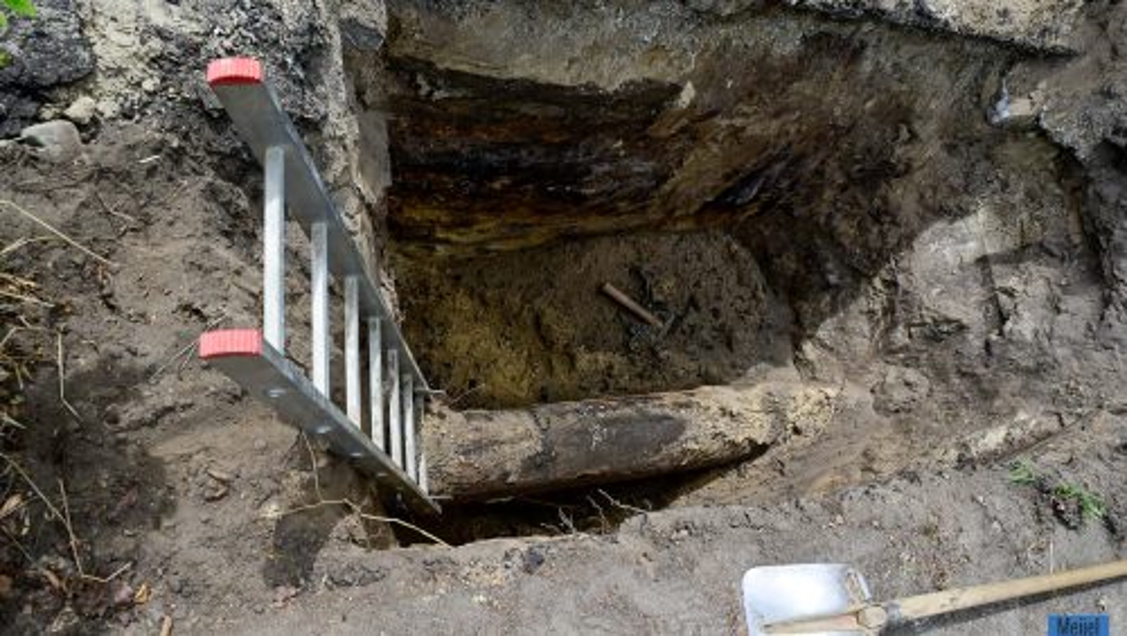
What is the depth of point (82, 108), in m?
2.002
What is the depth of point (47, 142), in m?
1.974
